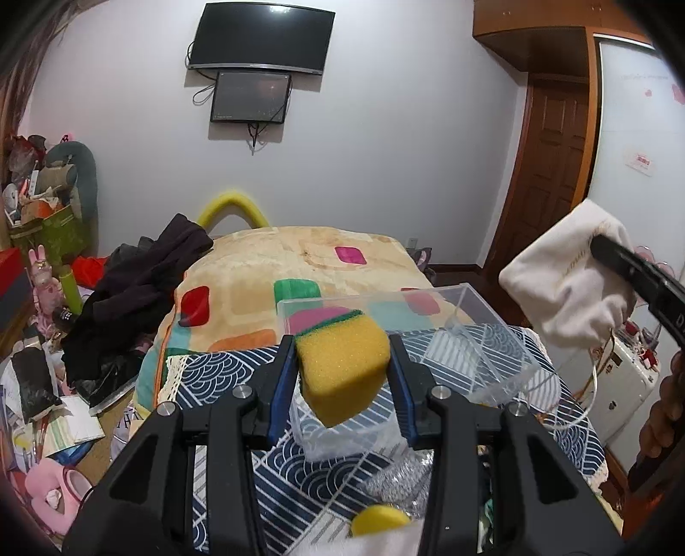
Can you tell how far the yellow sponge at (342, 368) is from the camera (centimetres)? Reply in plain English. Seen from the camera, the yellow sponge at (342, 368) lies at a depth of 10.1 cm.
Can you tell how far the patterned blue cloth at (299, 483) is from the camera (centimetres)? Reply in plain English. Seen from the camera, the patterned blue cloth at (299, 483) lies at a depth of 17.6 cm.
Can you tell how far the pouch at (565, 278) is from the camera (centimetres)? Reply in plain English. Seen from the camera, the pouch at (565, 278) lies at a depth of 13.0 cm.
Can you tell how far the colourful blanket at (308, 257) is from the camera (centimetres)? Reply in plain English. Seen from the camera, the colourful blanket at (308, 257) lies at a depth of 72.1 cm.
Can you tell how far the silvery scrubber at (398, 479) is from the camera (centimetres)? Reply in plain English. Seen from the camera, the silvery scrubber at (398, 479) lies at a depth of 16.7 cm.
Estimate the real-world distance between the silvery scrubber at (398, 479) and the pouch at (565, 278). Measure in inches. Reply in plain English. Measured point to point, the silvery scrubber at (398, 479) and the pouch at (565, 278) are 7.9 in apart.
